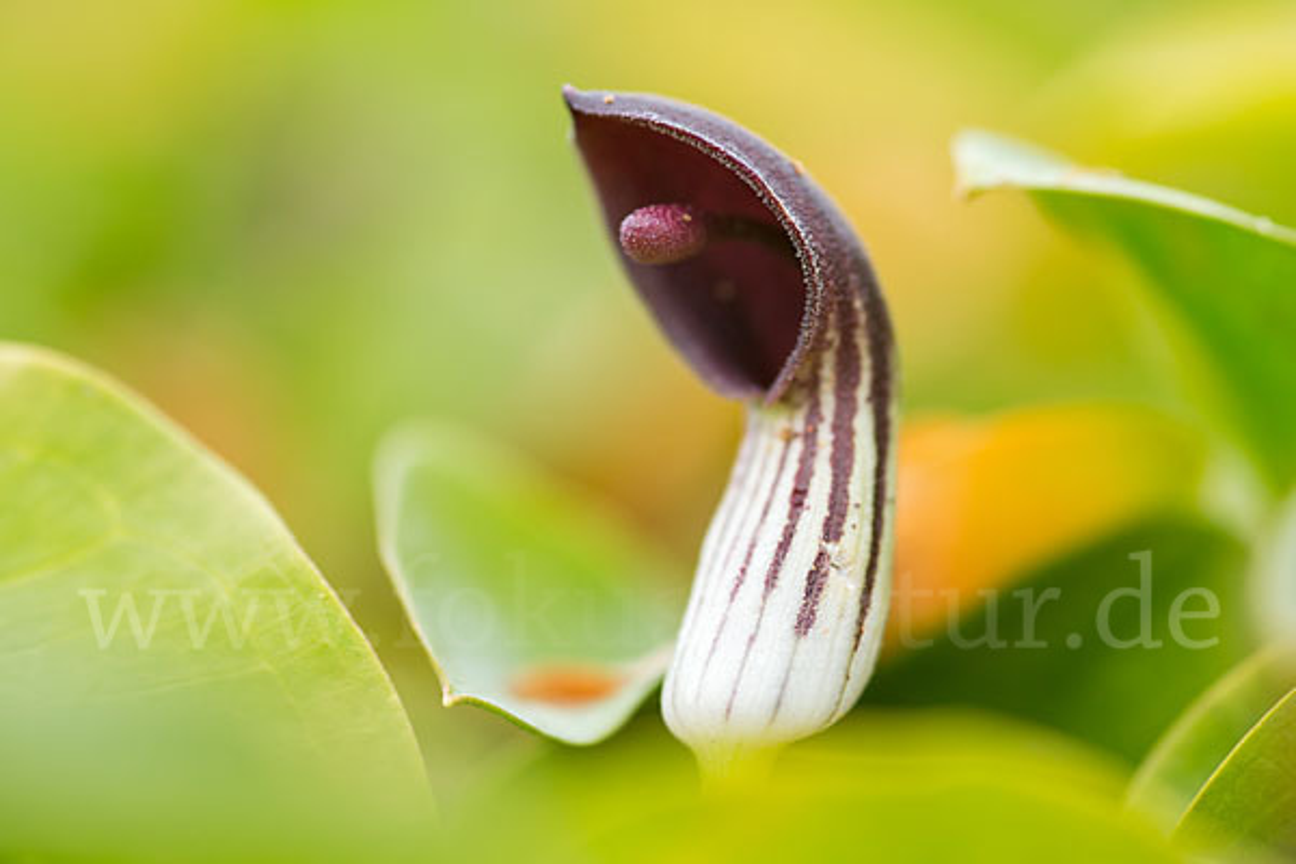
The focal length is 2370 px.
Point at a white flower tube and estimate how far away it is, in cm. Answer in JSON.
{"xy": [800, 400], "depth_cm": 15.1}
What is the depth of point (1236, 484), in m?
0.188
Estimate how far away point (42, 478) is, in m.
0.146
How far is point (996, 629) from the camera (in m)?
0.178
